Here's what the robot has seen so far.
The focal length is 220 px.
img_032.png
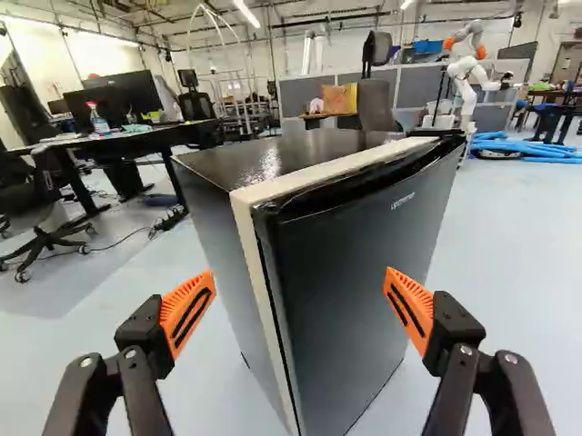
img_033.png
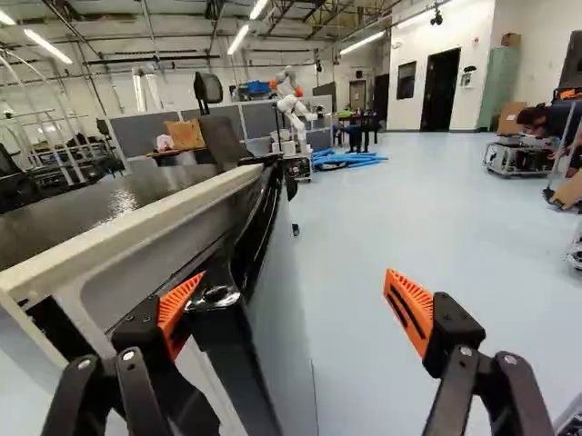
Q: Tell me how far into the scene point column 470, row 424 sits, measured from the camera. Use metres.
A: 0.66
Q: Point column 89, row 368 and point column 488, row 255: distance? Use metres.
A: 1.79
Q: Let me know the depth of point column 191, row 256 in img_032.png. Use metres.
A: 1.54
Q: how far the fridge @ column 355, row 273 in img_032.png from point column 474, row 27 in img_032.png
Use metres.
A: 4.35
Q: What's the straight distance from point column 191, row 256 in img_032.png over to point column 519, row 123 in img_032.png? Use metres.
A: 5.68
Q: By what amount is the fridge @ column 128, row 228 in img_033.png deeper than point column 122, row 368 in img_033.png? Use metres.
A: 0.14
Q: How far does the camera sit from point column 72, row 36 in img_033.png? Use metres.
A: 4.53
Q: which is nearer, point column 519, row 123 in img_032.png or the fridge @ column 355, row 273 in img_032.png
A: fridge @ column 355, row 273 in img_032.png
